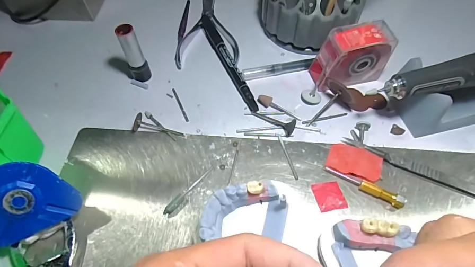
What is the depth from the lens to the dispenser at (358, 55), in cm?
28.3
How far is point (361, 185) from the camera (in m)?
0.23
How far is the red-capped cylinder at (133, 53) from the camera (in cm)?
28.4
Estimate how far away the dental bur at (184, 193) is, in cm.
24.1
